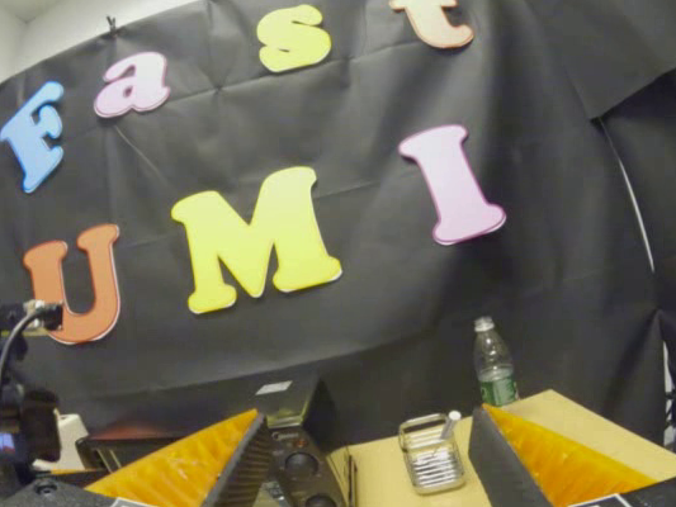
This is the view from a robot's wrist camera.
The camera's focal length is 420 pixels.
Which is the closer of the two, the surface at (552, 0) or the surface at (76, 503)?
The surface at (76, 503) is closer to the camera.
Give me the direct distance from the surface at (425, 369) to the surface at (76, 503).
Straight line: 835 mm.
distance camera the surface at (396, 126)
Estimated at 921 mm.
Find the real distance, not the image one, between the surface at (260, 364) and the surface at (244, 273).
About 232 mm.
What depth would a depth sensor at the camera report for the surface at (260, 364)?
Close to 854 mm.
